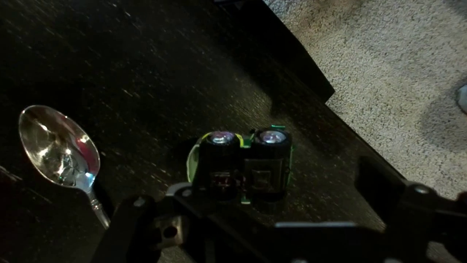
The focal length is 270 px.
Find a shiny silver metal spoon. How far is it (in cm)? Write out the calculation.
Pixel: (59, 146)
Endpoints: (52, 182), (92, 141)
Size in pixels = √((92 − 52)² + (182 − 141)²) = 57 px
Physical size ≈ 4.2 cm
Distance = focal length × physical size ÷ size in pixels = 270 × 4.2 ÷ 57 = 19.9 cm
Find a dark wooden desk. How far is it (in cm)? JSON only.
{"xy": [128, 73], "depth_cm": 22.4}
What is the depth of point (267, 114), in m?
0.25
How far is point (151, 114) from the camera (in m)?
0.23
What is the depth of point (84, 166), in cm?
20.4
